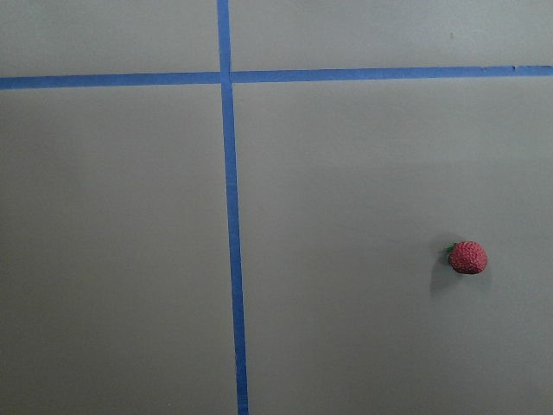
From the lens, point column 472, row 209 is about 37.5 cm away.
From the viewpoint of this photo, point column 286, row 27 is 35.0 cm away.
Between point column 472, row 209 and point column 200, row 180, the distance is 25.2 cm.
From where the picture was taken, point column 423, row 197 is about 37.1 cm away.
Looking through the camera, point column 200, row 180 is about 35.4 cm away.
